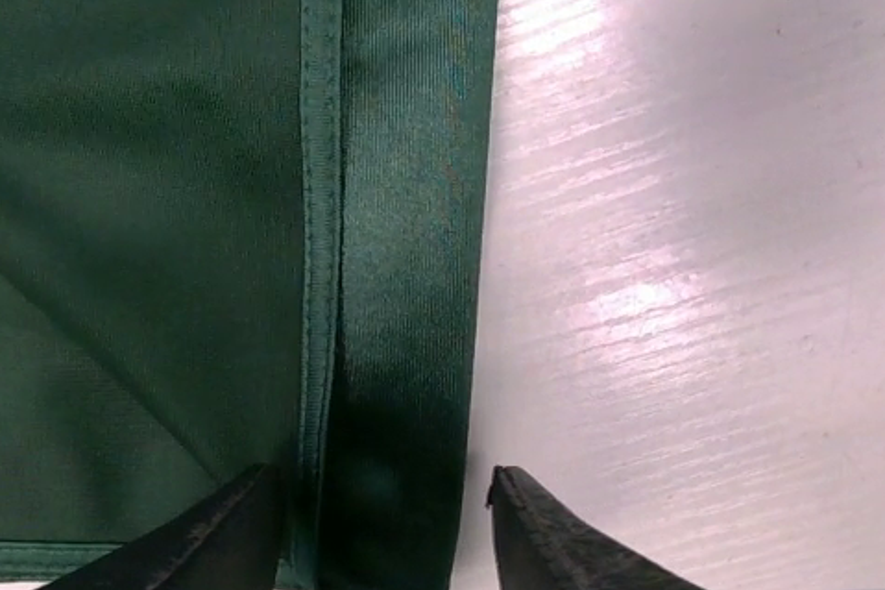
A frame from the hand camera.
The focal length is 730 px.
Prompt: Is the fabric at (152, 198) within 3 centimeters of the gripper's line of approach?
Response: No.

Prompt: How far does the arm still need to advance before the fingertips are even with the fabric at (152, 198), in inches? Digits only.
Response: 1.7

